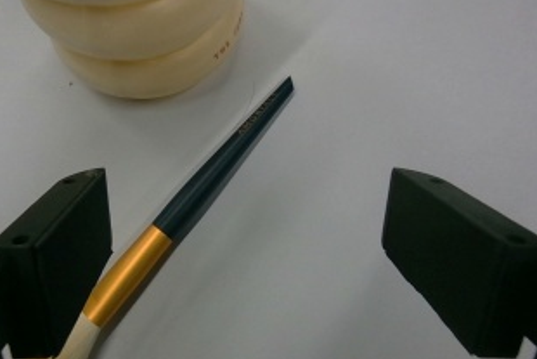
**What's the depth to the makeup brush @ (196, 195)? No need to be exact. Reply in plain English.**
It's roughly 18 centimetres from the lens.

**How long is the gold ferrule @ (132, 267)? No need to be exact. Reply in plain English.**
My estimate is 5 centimetres.

